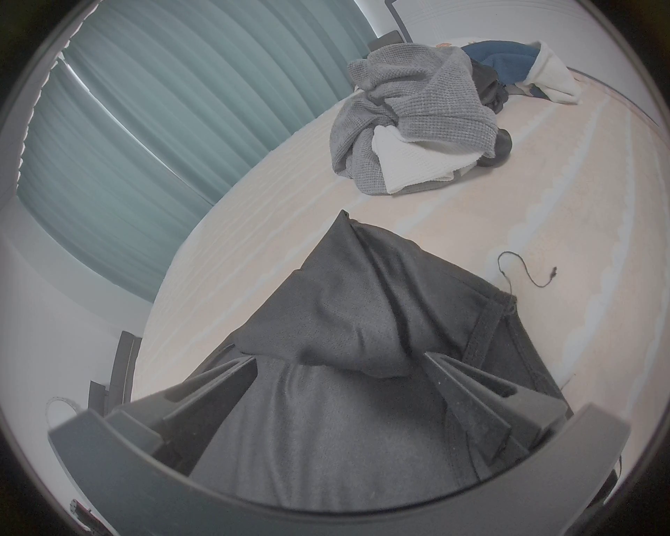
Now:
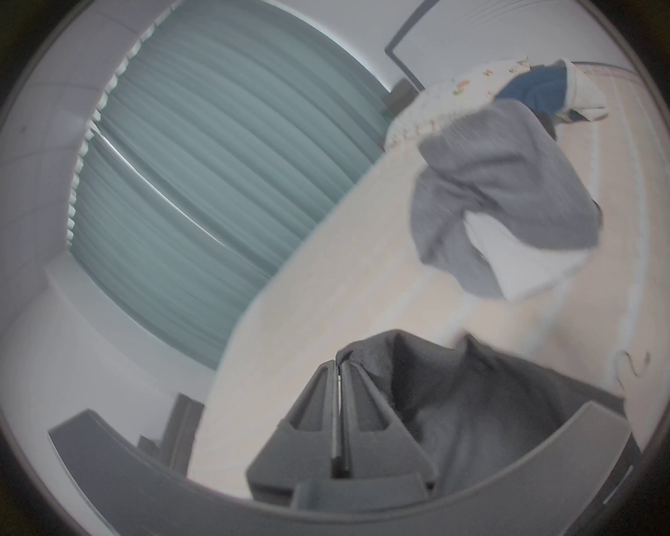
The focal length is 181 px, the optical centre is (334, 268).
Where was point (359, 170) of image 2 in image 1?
[326, 108]
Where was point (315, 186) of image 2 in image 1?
[276, 115]
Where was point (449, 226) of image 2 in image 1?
[358, 136]
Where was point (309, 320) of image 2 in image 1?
[236, 230]
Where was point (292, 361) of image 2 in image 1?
[214, 266]
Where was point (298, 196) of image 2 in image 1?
[255, 122]
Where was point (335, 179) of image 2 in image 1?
[298, 110]
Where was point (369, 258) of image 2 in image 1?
[298, 174]
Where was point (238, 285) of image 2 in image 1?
[181, 212]
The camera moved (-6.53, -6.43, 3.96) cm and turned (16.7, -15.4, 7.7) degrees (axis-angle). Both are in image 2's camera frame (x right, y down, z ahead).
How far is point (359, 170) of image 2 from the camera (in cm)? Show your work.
In image 1: (326, 108)
Lens distortion: too large to triangulate
Depth ≈ 121.2 cm
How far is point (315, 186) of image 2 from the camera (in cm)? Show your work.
In image 1: (276, 115)
Lens distortion: too large to triangulate
Depth ≈ 121.9 cm
